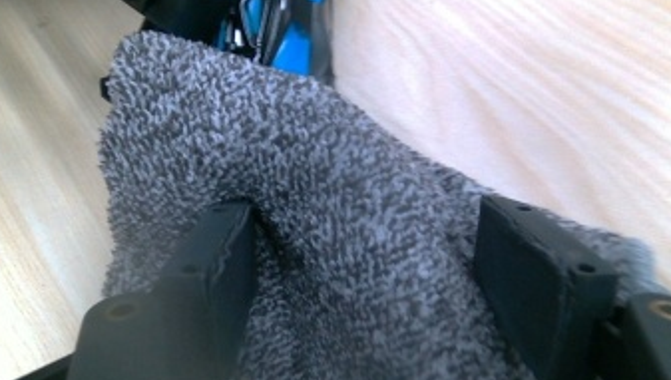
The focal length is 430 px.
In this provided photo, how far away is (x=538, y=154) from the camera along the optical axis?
0.493 ft

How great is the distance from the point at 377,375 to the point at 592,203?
99mm

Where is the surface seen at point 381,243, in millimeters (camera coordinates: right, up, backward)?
(10, -11, -92)

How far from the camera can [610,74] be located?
0.535ft

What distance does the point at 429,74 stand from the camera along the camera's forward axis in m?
0.166

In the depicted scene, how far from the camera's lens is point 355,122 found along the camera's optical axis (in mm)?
99

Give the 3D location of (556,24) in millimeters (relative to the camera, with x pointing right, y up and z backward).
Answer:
(88, 66, -174)

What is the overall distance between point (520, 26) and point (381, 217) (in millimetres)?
125

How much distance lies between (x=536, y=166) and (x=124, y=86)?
128mm

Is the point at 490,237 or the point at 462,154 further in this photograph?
the point at 462,154

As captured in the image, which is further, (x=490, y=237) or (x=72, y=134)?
(x=72, y=134)

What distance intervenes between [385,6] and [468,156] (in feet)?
0.247

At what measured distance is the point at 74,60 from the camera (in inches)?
6.82

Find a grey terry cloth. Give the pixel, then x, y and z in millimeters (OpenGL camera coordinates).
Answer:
(355, 191), at (4, 0, -94)

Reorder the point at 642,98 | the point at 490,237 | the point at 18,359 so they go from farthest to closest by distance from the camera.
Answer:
the point at 642,98 > the point at 18,359 > the point at 490,237

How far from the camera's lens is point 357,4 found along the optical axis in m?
0.181

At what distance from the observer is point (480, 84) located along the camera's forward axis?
16.3 centimetres

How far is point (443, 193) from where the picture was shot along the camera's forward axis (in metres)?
0.118
